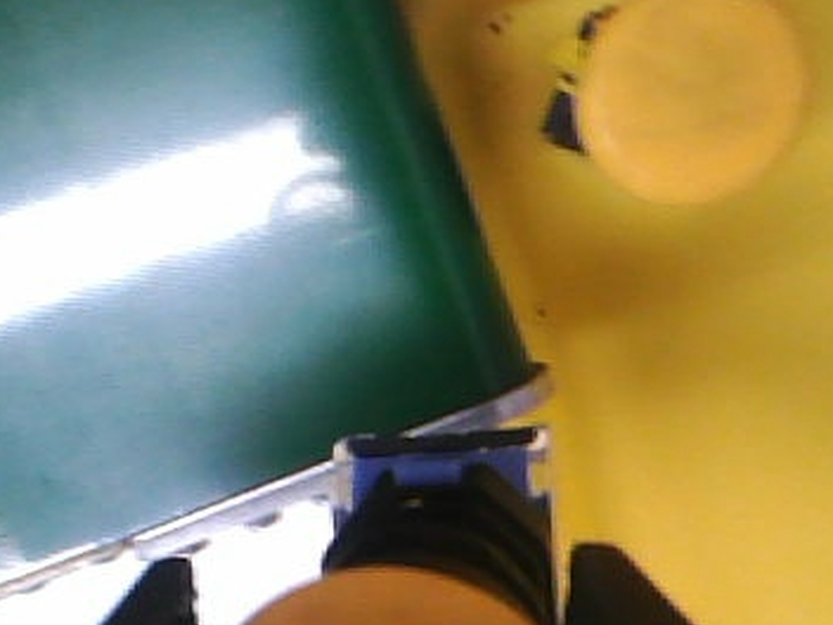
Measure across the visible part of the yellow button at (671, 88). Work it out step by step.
Real size ≈ 3.7 cm
Edge pixels: (578, 88), (805, 88)
Size in pixels = 805 - 578 = 227 px
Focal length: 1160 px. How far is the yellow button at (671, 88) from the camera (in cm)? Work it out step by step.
Distance = focal length × real size / size in pixels = 1160 × 3.7 / 227 = 18.9 cm
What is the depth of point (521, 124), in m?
0.268
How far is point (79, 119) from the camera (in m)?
0.205
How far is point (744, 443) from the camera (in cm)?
27.7
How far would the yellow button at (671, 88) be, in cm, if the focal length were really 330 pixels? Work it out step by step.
Distance = focal length × real size / size in pixels = 330 × 3.7 / 227 = 5.4 cm
